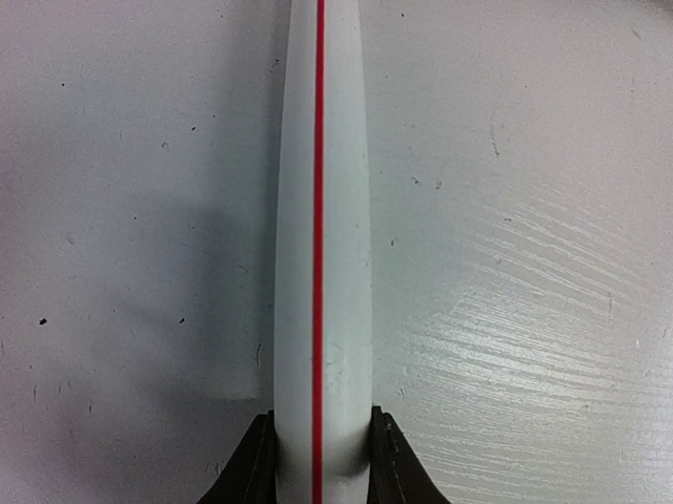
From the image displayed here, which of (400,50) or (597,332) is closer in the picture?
(597,332)

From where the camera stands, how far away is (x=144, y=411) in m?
0.103

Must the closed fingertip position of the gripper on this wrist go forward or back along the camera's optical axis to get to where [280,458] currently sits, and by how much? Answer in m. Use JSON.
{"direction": "back", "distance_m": 0.017}

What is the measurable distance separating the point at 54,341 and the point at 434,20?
0.205 meters

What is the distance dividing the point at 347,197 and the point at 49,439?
6.04 inches

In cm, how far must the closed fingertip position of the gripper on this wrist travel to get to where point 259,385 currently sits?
2.4

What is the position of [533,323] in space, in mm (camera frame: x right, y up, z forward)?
(64, -25, 98)

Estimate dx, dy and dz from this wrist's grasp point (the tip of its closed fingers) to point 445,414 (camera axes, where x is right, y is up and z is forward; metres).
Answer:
(0.035, 0.002, 0.001)

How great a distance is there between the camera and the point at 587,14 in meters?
0.124

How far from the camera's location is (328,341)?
0.090m

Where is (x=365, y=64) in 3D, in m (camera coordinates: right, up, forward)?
(0.014, 0.068, 0.123)

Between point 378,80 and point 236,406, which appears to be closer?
point 236,406

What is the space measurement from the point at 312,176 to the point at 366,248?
2.6 cm

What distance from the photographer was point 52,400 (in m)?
0.106

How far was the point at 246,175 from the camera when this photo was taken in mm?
117

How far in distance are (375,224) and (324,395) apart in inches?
2.09

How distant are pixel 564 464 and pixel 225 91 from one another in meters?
0.182

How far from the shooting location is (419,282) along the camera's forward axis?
0.104 m

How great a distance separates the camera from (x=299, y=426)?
0.081 metres

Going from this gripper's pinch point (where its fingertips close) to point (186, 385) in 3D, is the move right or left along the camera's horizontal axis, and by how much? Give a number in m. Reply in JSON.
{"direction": "left", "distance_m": 0.046}

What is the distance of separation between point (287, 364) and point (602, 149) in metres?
0.137

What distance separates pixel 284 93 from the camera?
123mm

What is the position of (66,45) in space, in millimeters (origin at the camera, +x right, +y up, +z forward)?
(-154, 118, 150)

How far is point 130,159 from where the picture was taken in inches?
4.88
